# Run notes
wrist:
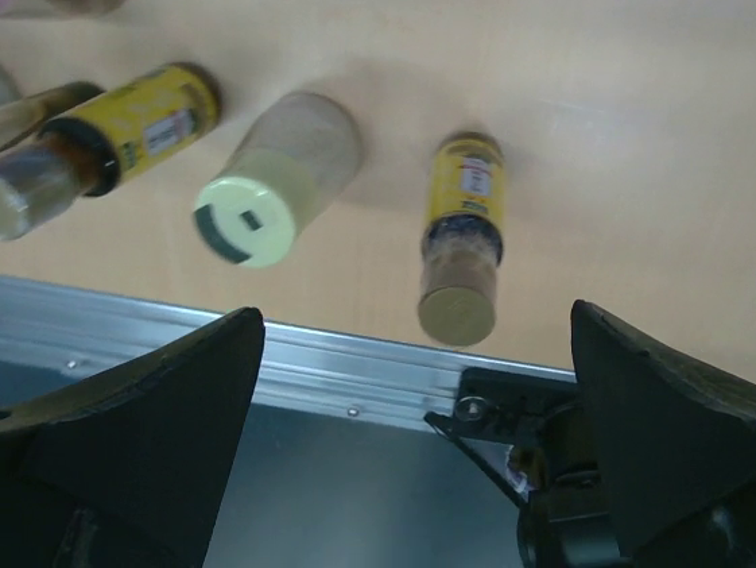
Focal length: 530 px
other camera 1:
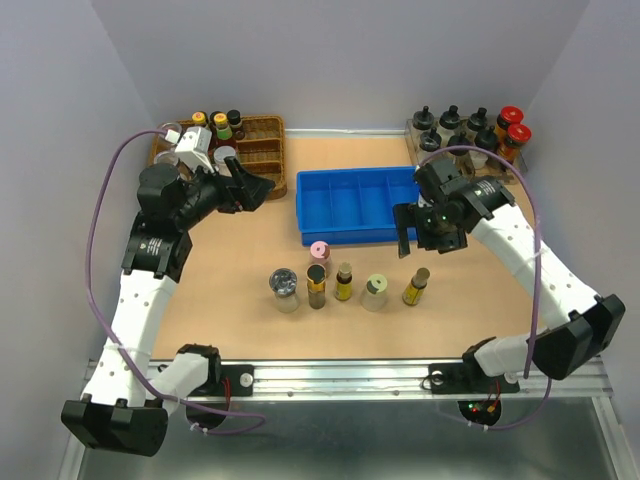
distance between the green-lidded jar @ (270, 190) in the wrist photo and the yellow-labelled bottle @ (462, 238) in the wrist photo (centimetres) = 8
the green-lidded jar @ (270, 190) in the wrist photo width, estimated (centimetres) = 5
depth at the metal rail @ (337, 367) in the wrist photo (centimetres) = 42
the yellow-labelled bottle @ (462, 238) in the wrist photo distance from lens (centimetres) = 22
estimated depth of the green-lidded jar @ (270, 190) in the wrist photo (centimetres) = 23
